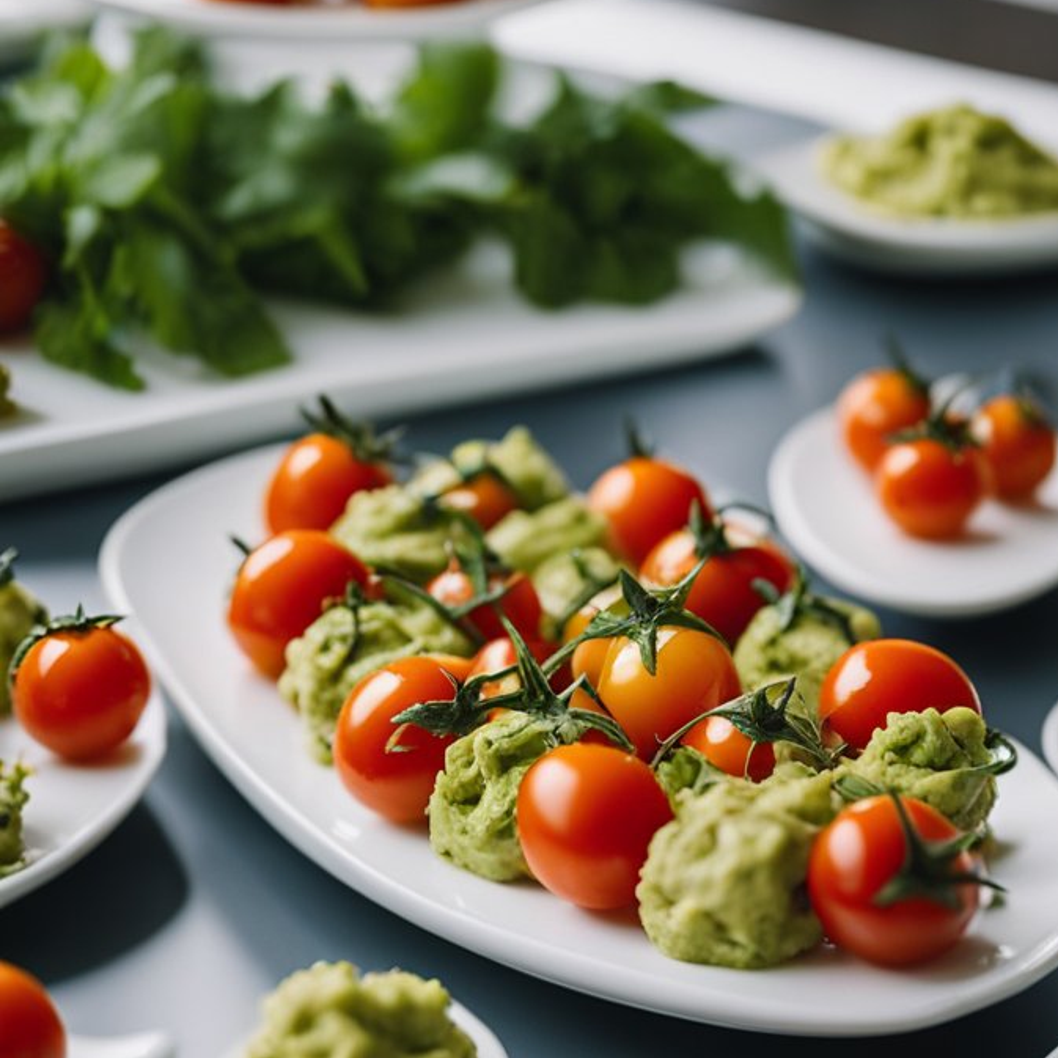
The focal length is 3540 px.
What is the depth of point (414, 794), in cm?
71.3
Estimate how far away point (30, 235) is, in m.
0.927
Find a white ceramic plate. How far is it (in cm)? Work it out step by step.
Location: (525, 915)
Edge pixels: (102, 569), (1016, 992)
Size in the image = √((1016 − 102)² + (992 − 569)²) = 1007 px
Physical size ≈ 19.9 cm
Distance from the camera = focal length × physical size / size in the image = 3540 × 19.9 / 1007 = 70.0 cm
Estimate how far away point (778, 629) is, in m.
0.741
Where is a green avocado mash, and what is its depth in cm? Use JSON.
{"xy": [951, 170], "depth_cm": 98.0}
